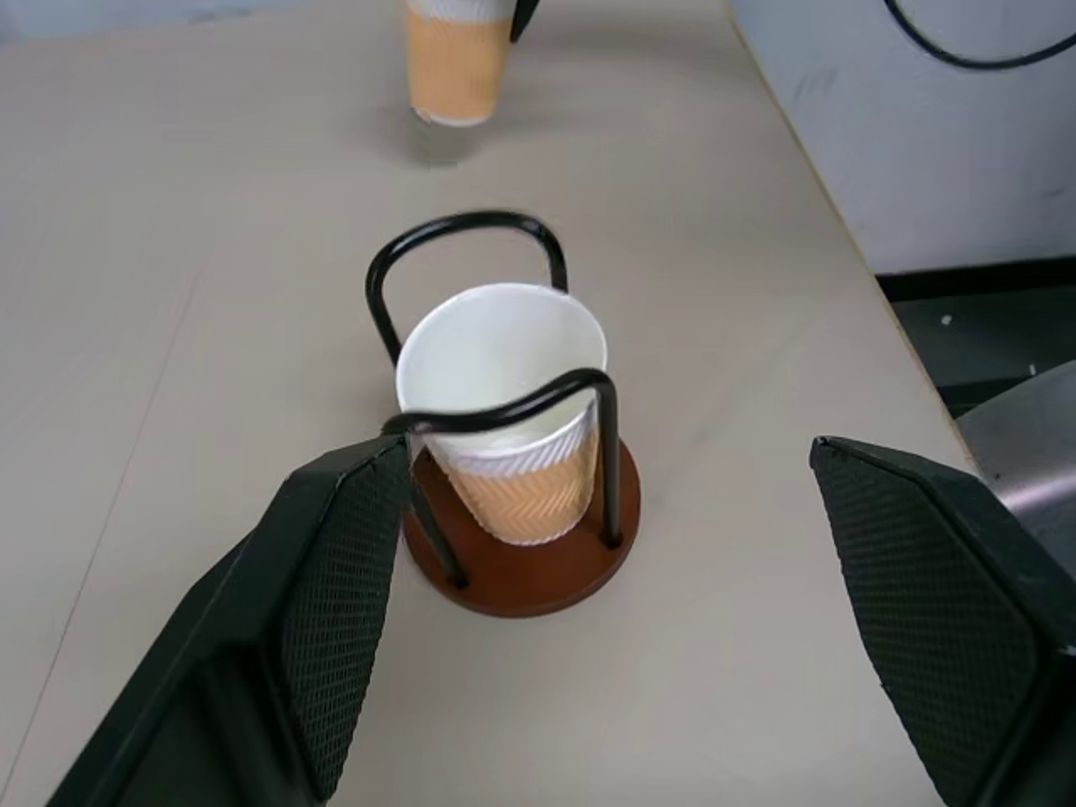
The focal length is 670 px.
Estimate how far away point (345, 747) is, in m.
0.077
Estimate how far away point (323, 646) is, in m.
0.070
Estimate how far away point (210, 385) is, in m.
0.358
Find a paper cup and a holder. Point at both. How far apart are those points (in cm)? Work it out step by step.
Paper cup: pixel (458, 37), depth ≈ 36.0 cm
Holder: pixel (498, 579), depth ≈ 26.9 cm
Offset in the image plane ≈ 27.4 cm
Depth offset = 36.0 - 26.9 = 9.1 cm
Distance = √(offset in the image plane² + depth offset²) = √(27.4² + 9.1²) = 28.9 cm
